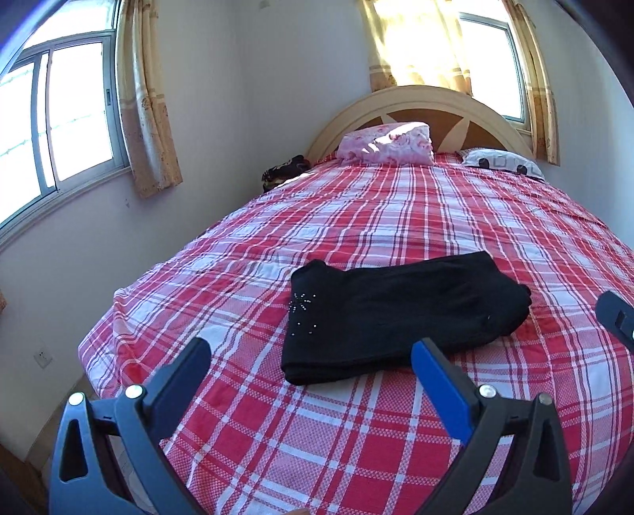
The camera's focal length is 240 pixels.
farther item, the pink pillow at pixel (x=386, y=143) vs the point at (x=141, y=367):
The pink pillow at pixel (x=386, y=143).
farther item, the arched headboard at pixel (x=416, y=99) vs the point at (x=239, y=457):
The arched headboard at pixel (x=416, y=99).
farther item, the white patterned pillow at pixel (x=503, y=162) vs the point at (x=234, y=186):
The point at (x=234, y=186).
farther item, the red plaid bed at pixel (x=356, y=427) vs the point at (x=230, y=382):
The point at (x=230, y=382).
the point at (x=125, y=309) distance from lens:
35.0 cm.
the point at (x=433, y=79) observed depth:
113.8 cm.
